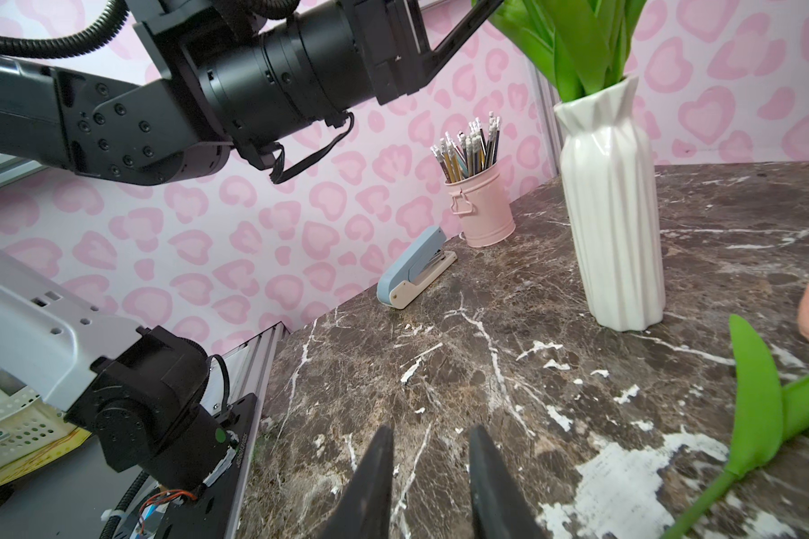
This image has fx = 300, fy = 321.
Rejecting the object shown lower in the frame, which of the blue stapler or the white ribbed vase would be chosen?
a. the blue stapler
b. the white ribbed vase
b.
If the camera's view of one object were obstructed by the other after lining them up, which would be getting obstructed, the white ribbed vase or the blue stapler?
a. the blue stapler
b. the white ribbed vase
a.
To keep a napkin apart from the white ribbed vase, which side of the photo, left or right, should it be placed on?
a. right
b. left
b.
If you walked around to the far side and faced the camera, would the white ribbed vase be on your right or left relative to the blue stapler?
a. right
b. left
b.
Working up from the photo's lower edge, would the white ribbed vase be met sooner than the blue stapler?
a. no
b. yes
a.
